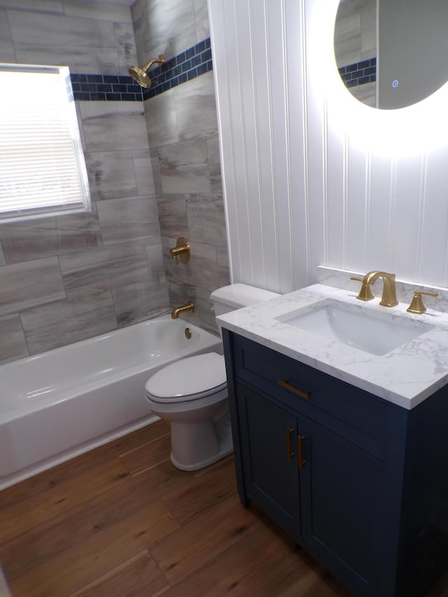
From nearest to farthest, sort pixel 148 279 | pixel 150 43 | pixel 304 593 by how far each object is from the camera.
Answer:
pixel 304 593 → pixel 150 43 → pixel 148 279

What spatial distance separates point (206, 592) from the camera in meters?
1.45

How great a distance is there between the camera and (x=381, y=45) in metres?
1.34

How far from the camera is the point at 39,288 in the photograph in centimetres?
260

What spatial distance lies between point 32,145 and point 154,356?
161cm

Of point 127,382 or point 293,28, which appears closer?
point 293,28

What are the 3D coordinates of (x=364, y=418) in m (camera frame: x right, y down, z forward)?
(0.37, 0.31, 1.08)

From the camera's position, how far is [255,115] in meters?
1.87

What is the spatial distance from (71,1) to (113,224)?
1.30 meters

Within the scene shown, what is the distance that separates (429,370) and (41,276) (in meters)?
2.31

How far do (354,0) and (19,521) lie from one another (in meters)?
2.46

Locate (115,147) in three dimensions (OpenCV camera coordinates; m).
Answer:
(-0.71, -1.00, 2.72)

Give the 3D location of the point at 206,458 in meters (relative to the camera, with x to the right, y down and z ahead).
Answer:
(-0.09, 0.80, 2.07)

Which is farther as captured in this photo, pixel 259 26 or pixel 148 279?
pixel 148 279

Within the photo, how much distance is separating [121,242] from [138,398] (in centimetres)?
110

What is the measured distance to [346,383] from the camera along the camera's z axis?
1.10 meters

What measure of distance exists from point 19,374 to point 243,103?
205 centimetres

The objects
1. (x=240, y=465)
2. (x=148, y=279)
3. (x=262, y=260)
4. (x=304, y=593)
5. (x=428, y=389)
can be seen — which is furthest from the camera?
(x=148, y=279)

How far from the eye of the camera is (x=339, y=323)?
5.11 ft

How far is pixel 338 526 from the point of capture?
1.27 meters

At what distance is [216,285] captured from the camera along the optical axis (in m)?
2.52

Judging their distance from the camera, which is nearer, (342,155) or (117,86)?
(342,155)

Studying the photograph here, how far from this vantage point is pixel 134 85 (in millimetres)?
2705
